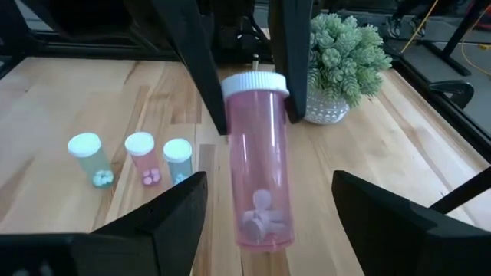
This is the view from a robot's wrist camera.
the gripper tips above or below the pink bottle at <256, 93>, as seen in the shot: below
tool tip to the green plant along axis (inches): 8.4
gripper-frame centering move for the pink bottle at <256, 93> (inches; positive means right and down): -0.3, -1.4
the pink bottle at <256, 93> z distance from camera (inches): 4.2
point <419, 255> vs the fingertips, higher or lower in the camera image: lower
